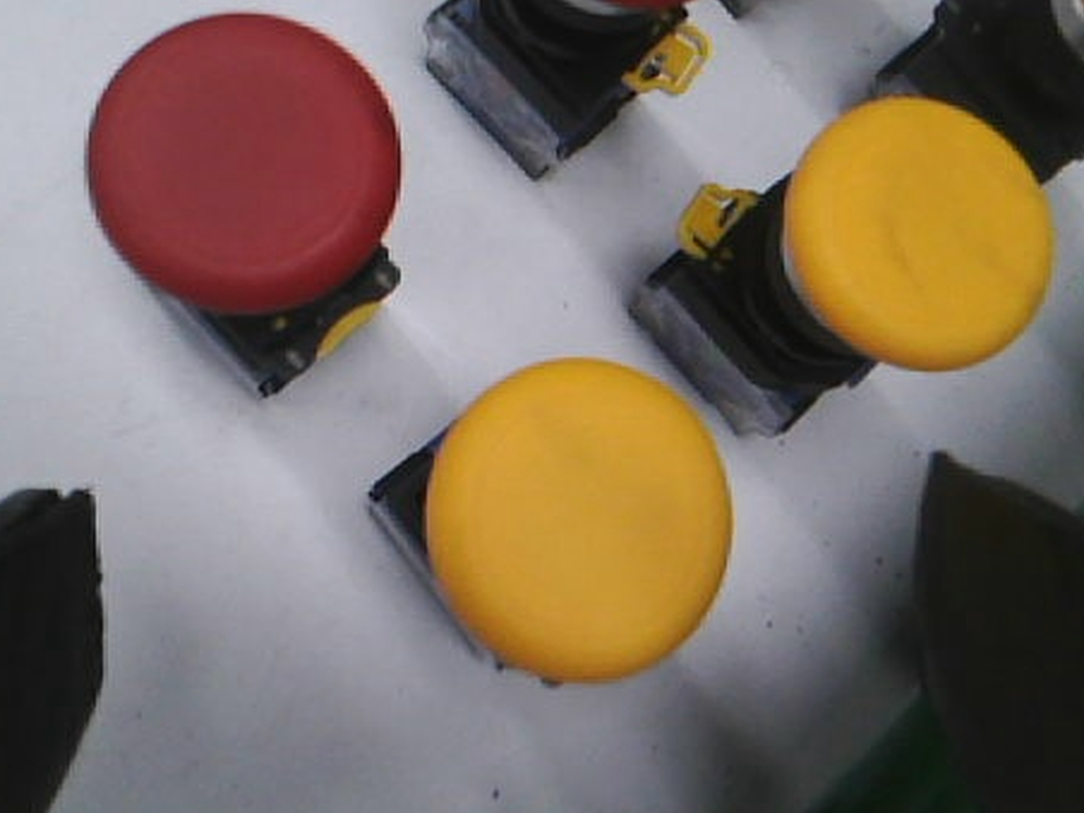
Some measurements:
Operator: Estimate how far from the lens the red button located at column 243, row 137 is. Report lengths in m.
Robot: Roughly 0.145 m.
Operator: Hey, how wide's the red button located at column 243, row 137? Report lengths in m.
Robot: Best guess: 0.037 m.
Operator: What's the 3D distance the yellow button located at column 579, row 497 to the red button located at column 243, row 137? Report lengths in m.
Robot: Close to 0.060 m.
Operator: Hey, how wide's the yellow button located at column 579, row 497? Report lengths in m.
Robot: Approximately 0.037 m.
Operator: Give me the depth of the yellow button located at column 579, row 497. Report lengths in m.
Robot: Maybe 0.142 m.
